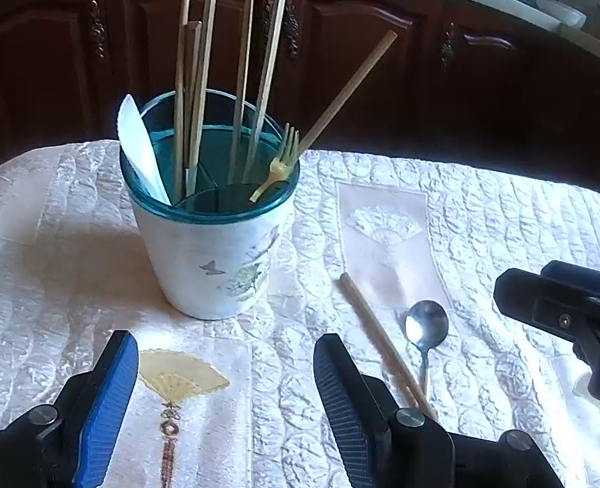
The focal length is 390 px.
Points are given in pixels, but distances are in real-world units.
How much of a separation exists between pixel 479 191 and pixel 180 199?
32.6 centimetres

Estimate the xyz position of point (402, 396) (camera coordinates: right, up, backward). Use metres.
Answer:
(0.079, -0.110, -0.268)

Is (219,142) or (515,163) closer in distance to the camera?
(219,142)

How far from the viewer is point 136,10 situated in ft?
2.282

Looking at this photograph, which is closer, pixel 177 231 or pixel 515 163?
pixel 177 231

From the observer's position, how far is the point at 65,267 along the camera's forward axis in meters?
0.290

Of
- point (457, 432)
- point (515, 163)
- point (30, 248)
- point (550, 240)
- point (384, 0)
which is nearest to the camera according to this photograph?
point (457, 432)

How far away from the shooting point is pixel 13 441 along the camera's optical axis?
57 mm

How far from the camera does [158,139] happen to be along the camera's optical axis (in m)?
0.268

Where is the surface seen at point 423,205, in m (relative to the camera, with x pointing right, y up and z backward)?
(0.131, 0.040, -0.398)

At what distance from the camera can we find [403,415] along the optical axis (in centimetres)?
8.2

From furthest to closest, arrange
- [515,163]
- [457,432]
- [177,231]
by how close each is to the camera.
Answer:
1. [515,163]
2. [457,432]
3. [177,231]

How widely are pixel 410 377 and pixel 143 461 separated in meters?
0.195

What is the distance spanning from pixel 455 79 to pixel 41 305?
3.357 feet

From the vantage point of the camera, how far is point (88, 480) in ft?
0.199

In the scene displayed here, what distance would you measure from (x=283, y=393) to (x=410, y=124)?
0.903 meters

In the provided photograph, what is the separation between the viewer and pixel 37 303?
264mm

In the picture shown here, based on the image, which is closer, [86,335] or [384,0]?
[86,335]

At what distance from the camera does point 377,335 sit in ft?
1.000

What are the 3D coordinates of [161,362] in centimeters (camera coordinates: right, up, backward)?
(-9.6, -8.5, -25.7)

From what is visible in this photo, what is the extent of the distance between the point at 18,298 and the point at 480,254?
0.447 metres

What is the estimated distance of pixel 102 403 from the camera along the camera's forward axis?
7.9 cm

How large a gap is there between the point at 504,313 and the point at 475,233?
0.283 meters
